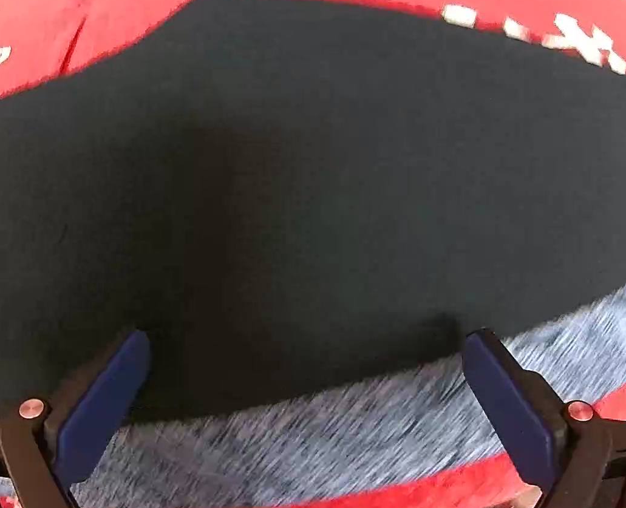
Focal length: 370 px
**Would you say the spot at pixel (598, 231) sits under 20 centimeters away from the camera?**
yes

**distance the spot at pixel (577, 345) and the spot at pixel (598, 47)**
23.4 centimeters

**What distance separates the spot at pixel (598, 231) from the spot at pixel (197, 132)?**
16.7 centimeters

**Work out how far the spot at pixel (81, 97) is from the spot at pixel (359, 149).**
12.0 centimeters

